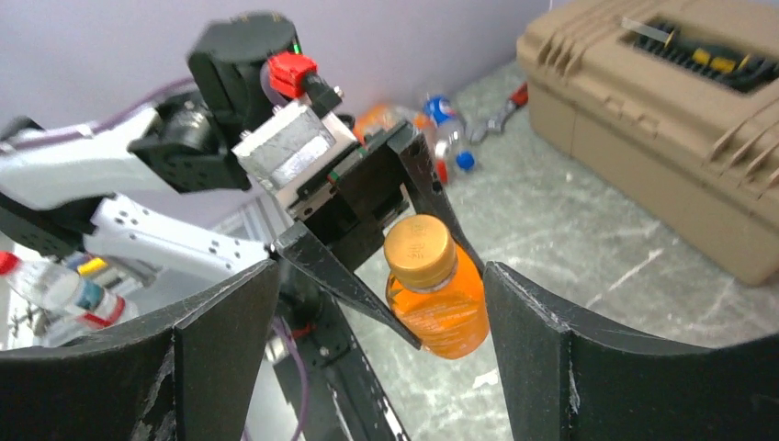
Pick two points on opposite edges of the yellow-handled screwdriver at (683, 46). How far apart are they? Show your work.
Actual size ≈ 14.3 cm
Edges: (623, 27), (744, 66)
Apparent size = √((744 - 623)² + (66 - 27)²) = 127 px
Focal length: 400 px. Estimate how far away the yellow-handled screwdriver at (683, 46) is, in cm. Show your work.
Distance from the camera = focal length × actual size / apparent size = 400 × 14.3 / 127 = 45.0 cm
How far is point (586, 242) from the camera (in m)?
0.591
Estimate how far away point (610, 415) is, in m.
0.062
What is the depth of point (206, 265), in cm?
48.5
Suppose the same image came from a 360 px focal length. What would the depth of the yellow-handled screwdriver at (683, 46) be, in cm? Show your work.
Distance from the camera = focal length × actual size / apparent size = 360 × 14.3 / 127 = 40.5 cm
